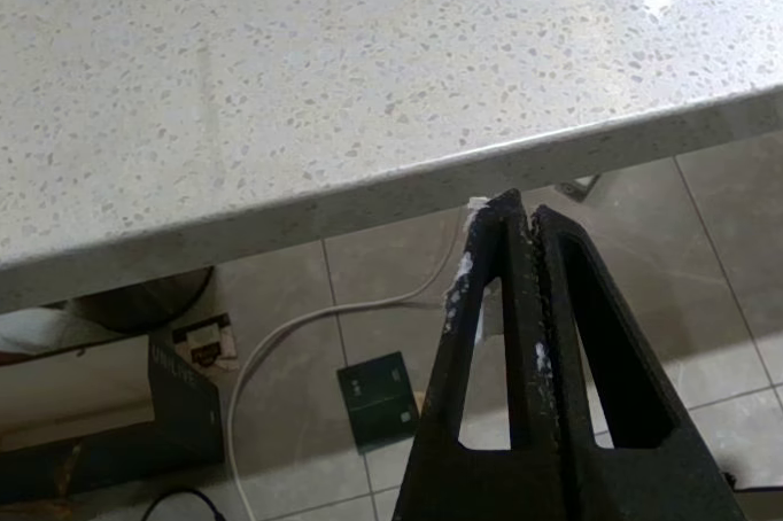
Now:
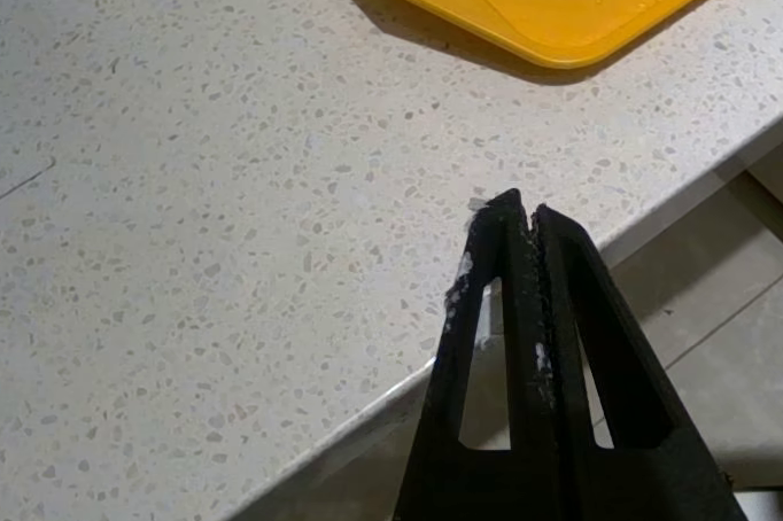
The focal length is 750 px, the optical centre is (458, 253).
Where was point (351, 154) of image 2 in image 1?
out of view
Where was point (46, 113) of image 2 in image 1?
out of view
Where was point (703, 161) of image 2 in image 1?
out of view
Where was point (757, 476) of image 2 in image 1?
out of view
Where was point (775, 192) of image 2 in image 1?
out of view
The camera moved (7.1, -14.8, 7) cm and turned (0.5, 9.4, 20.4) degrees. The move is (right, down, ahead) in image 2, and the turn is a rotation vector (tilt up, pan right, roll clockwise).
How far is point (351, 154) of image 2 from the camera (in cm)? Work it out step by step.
In image 1: out of view, so can't triangulate
Estimated depth ~ 29.1 cm
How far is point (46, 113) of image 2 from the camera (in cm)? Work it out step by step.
In image 1: out of view, so can't triangulate
Estimated depth ~ 30.4 cm
